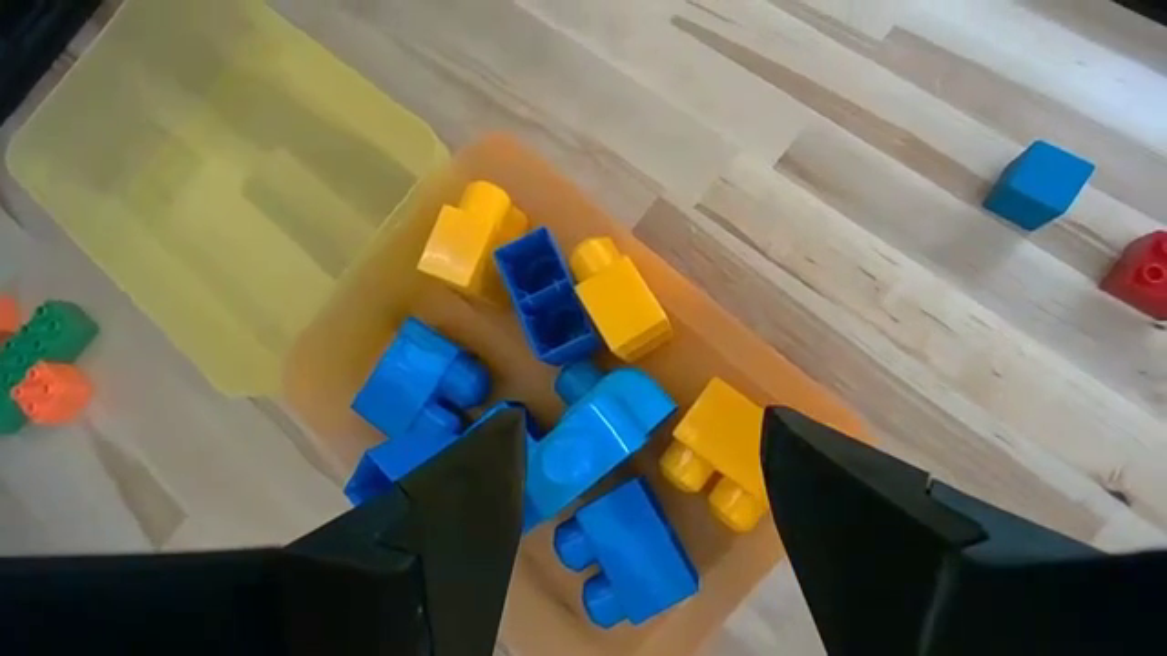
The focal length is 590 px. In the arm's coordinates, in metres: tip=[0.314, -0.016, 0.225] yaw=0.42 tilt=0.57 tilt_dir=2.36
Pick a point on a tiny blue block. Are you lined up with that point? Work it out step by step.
Tiny blue block: pixel (566, 343)
Spot straight below the gripper: (705, 431)
Offset right in the image: about -0.070 m
Offset up in the image: about 0.045 m
Image right, in the arm's axes = (cos(yaw), sin(yaw)) = (cos(0.42), sin(0.42)) = (0.913, 0.408)
Image up, in the arm's axes = (-sin(yaw), cos(yaw)) = (-0.408, 0.913)
Move = offset right * image right + offset up * image up = -0.070 * (0.913, 0.408) + 0.045 * (-0.408, 0.913) = (-0.082, 0.013) m
Goal = tip + move = (0.314, -0.016) + (-0.082, 0.013) = (0.232, -0.003) m
Length of the move = sqrt((-0.082)^2 + 0.013^2) = 0.083 m
Lined up (within 0.02 m)? 0.083 >= 0.02, so no
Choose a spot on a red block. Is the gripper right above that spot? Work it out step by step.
Red block: pixel (1136, 279)
Spot straight below the gripper: (705, 431)
Offset right in the image: about 0.213 m
Offset up in the image: about 0.076 m
Image right, in the arm's axes = (cos(yaw), sin(yaw)) = (cos(0.42), sin(0.42)) = (0.913, 0.408)
Image up, in the arm's axes = (-sin(yaw), cos(yaw)) = (-0.408, 0.913)
Move = offset right * image right + offset up * image up = 0.213 * (0.913, 0.408) + 0.076 * (-0.408, 0.913) = (0.163, 0.156) m
Goal = tip + move = (0.314, -0.016) + (0.163, 0.156) = (0.477, 0.140) m
Length of the move = sqrt(0.163^2 + 0.156^2) = 0.226 m
Lined up (within 0.02 m)? 0.226 >= 0.02, so no
